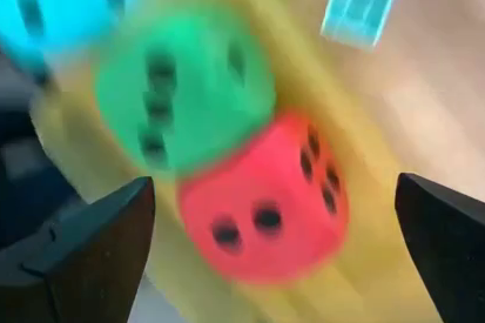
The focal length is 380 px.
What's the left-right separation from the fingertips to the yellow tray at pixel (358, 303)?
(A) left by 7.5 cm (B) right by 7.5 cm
B
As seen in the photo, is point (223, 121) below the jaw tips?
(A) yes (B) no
B
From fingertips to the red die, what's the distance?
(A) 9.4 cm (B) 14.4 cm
A
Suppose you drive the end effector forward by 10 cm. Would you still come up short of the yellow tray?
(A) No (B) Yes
B
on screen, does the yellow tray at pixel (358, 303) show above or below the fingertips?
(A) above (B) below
B
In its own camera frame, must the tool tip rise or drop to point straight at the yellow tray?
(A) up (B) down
B
